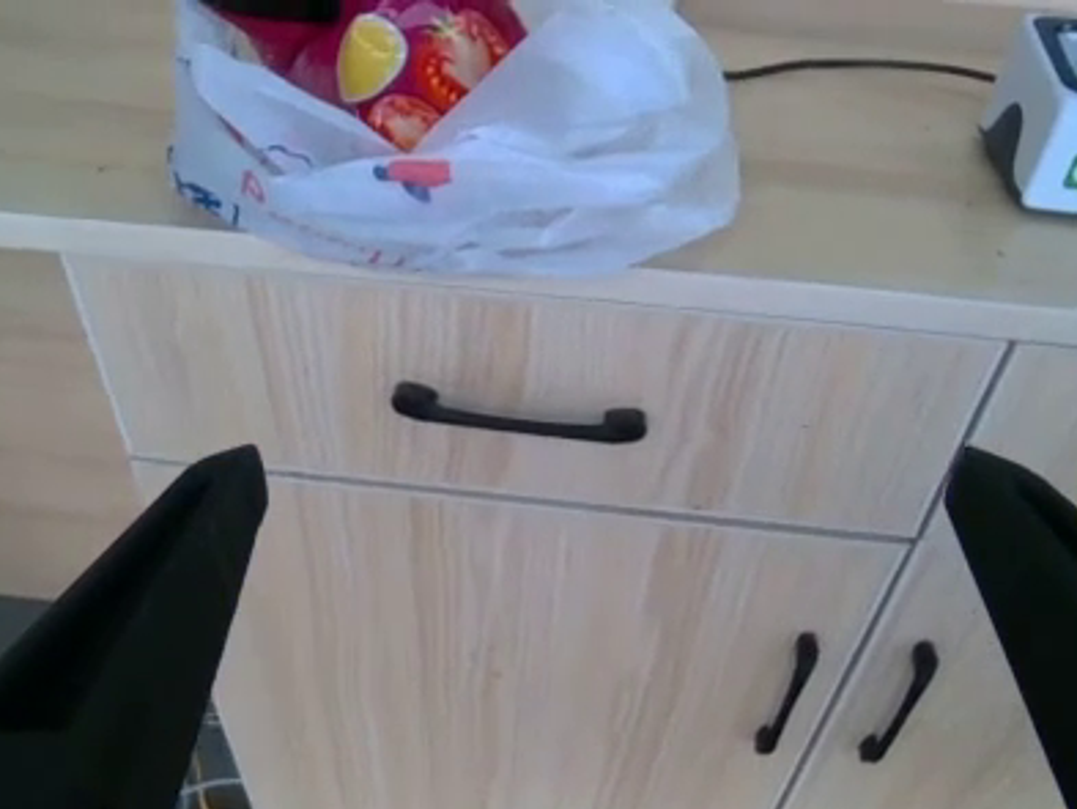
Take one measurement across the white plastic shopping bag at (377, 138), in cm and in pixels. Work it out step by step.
Physical size ≈ 23.9 cm
Edge pixels: (176, 138), (733, 138)
Size in pixels = 733 − 176 = 557 px
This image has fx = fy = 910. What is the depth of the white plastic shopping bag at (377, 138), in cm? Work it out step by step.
Distance = focal length × physical size ÷ size in pixels = 910 × 23.9 ÷ 557 = 39.0 cm
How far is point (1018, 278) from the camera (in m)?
0.421
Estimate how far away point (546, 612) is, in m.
0.585
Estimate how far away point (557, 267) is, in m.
0.385
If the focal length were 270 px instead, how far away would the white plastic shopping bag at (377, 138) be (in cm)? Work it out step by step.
Distance = focal length × physical size ÷ size in pixels = 270 × 23.9 ÷ 557 = 11.6 cm
